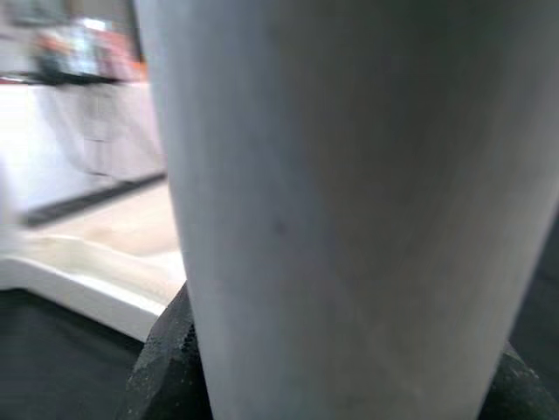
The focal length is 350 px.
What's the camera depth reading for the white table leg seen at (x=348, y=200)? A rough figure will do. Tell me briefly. 46 mm from the camera.
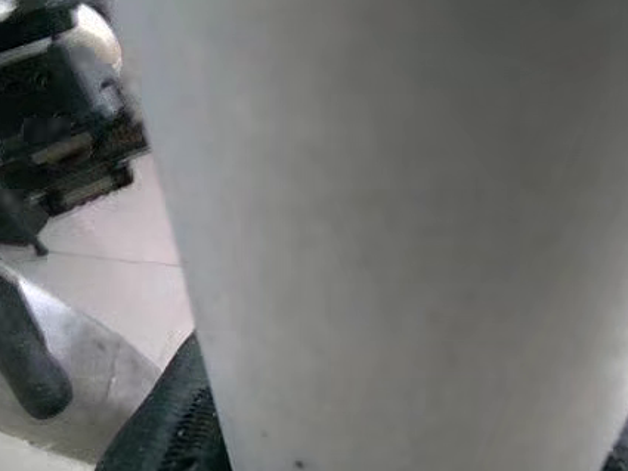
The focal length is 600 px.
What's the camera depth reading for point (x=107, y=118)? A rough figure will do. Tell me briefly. 171 mm from the camera.
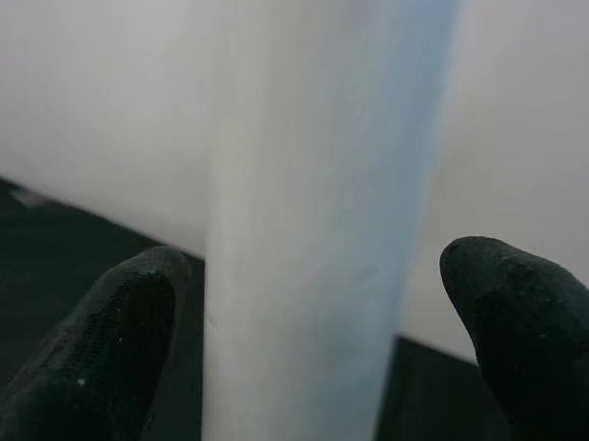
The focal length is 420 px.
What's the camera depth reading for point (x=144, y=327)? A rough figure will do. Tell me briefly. 73 mm from the camera.
